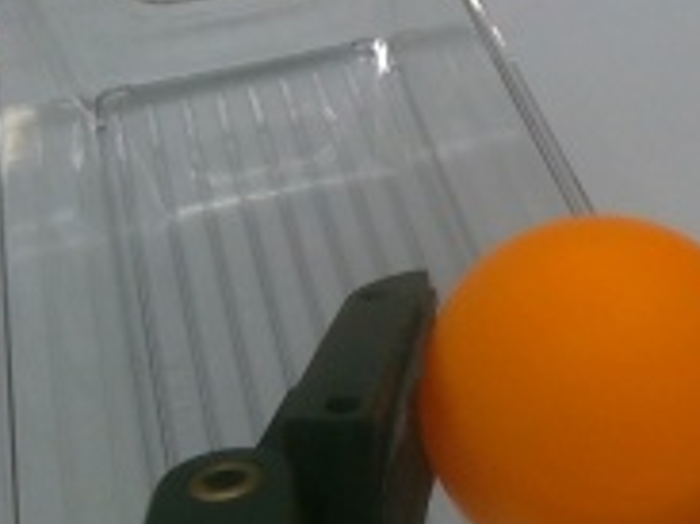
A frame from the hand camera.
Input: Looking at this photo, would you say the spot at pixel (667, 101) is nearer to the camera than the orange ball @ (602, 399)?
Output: no
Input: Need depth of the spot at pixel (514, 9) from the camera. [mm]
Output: In camera coordinates, the spot at pixel (514, 9) has a depth of 285 millimeters.
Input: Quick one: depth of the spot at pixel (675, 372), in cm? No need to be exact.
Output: The spot at pixel (675, 372) lies at roughly 7 centimeters from the camera.
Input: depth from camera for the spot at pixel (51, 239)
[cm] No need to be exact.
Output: Relative to the camera, the spot at pixel (51, 239) sits at a depth of 25 centimeters.
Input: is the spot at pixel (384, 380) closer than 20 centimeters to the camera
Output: yes
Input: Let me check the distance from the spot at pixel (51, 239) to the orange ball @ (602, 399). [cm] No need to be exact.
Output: The 3D distance between the spot at pixel (51, 239) and the orange ball @ (602, 399) comes to 21 centimeters.
